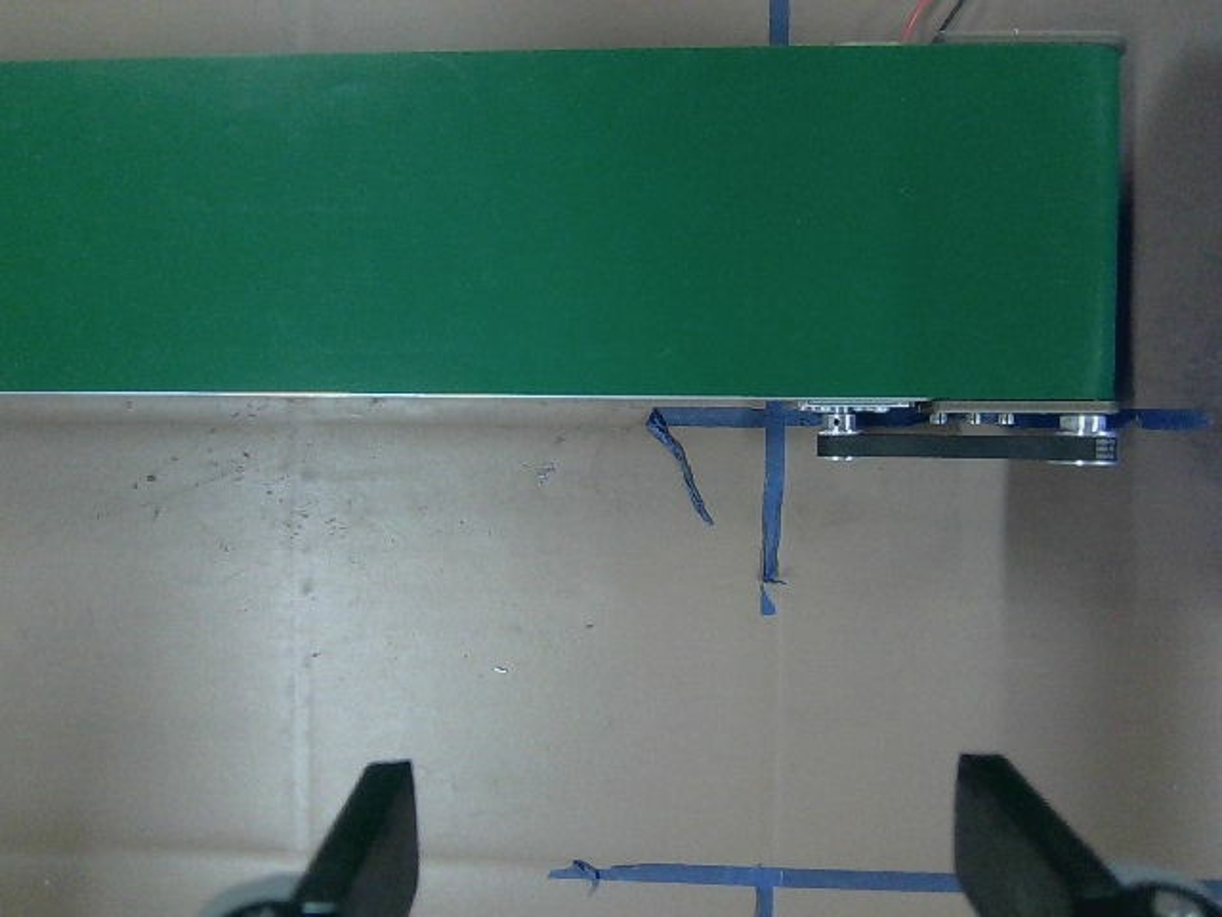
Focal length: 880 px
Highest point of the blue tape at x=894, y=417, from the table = 0.062 metres.
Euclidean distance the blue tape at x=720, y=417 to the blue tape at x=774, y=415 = 0.027 metres.
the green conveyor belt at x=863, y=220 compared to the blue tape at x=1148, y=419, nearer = The green conveyor belt.
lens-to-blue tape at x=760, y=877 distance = 0.463 metres.
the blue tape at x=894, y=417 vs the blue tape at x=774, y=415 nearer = The blue tape at x=894, y=417.
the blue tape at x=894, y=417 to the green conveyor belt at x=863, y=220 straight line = 0.087 metres.
